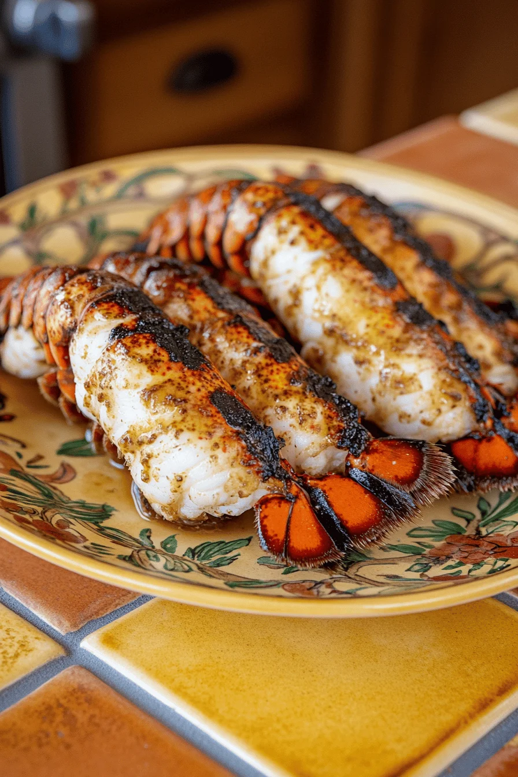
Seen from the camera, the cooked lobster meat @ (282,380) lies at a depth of 42.1 cm.
